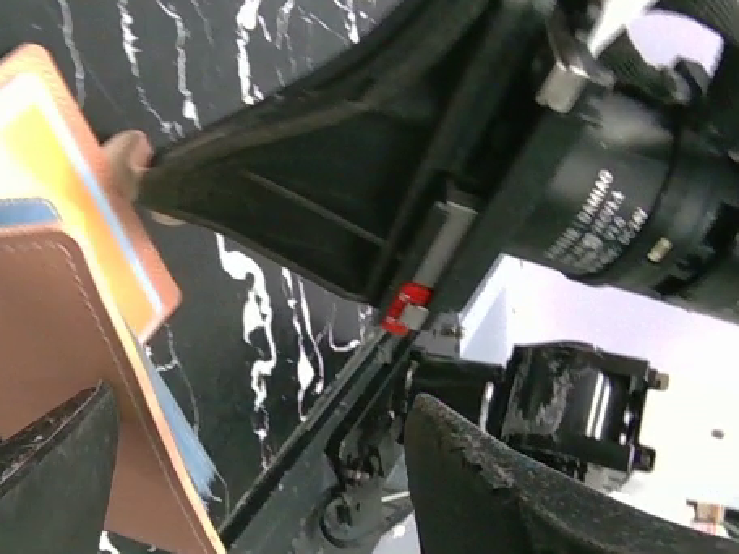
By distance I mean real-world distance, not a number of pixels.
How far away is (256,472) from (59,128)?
198mm

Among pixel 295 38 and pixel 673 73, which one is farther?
pixel 295 38

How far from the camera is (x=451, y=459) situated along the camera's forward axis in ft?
0.376

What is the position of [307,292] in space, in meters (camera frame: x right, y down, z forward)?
(-0.033, 0.008, 0.361)

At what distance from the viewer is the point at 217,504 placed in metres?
0.305

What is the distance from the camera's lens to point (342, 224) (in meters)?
0.206

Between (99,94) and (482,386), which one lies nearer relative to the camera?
(99,94)

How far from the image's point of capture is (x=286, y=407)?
0.351 meters

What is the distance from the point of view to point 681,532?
3.25 inches

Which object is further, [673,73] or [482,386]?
[482,386]

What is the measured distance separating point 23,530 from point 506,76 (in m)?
0.139

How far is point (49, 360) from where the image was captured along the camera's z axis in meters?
0.141

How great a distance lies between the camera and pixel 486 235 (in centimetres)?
18.7

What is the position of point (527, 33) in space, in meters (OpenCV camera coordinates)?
(0.034, -0.053, 0.164)

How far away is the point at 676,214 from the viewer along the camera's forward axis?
193mm

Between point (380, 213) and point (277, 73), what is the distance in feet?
0.466

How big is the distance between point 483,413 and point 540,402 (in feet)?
0.118

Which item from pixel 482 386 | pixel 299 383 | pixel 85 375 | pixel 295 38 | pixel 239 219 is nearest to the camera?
pixel 85 375

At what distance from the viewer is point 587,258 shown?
203mm

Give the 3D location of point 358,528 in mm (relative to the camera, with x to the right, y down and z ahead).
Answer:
(-7, 158, 433)

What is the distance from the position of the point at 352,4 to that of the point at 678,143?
233mm

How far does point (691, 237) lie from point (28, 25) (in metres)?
0.193

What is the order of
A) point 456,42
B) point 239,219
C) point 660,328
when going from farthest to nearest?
point 660,328 → point 239,219 → point 456,42
